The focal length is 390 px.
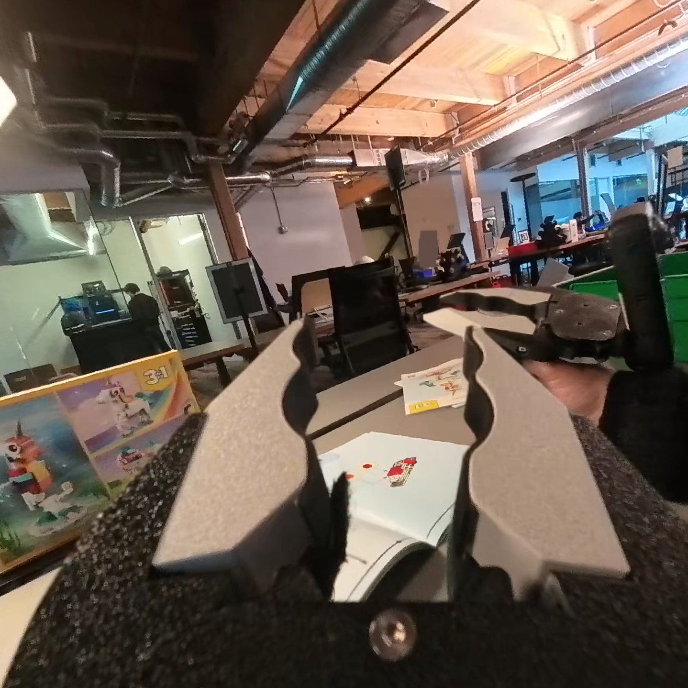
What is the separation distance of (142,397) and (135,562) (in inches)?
15.40

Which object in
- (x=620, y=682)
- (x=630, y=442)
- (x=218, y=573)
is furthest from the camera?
(x=630, y=442)

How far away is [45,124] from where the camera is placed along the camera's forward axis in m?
3.906

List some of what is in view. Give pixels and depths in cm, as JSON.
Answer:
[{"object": "yellow lego box", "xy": [64, 459], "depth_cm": 37.9}, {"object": "open instruction booklet", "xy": [392, 489], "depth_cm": 30.5}]

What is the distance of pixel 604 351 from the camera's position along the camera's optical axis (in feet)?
0.861

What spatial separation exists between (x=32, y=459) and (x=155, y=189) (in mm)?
5825

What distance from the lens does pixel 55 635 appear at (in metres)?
0.055

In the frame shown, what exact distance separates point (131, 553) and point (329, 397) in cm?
56.7

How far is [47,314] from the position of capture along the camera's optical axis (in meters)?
5.348

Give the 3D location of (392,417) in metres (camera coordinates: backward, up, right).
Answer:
(-0.465, -0.093, 0.063)

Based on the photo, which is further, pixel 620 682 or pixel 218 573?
pixel 218 573

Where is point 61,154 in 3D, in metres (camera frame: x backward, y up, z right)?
(-4.338, 1.853, -2.752)

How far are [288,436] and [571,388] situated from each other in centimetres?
27.5

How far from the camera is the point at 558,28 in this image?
15.517ft

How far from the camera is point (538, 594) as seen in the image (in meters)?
0.059

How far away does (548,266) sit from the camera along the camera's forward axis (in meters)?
4.141

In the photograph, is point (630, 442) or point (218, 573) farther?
point (630, 442)

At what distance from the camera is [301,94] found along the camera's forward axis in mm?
3763
